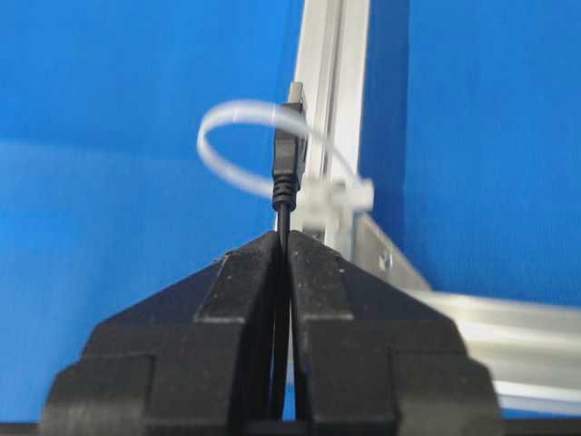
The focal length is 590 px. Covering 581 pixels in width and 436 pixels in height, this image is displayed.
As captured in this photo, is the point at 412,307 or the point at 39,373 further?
the point at 39,373

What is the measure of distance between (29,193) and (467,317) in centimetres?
19.1

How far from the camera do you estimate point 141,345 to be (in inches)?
2.99

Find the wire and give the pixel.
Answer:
(288, 185)

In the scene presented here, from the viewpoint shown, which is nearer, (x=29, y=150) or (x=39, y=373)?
(x=39, y=373)

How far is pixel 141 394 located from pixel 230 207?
0.627 ft

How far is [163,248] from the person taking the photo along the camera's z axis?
9.73 inches

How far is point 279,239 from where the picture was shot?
0.505 ft

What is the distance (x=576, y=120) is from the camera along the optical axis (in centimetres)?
27.5

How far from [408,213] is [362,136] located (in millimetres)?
44

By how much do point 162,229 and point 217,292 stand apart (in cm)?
15.9

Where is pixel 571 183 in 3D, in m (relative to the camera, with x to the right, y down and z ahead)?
(0.125, -0.019, 0.260)

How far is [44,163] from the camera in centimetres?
26.7

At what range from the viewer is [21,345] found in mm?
229

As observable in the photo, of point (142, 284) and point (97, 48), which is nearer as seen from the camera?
point (142, 284)

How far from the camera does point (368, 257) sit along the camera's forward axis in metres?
0.218

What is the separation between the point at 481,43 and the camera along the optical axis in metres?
0.297

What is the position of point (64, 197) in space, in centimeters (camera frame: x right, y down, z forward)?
(-9.7, -1.3, 25.9)
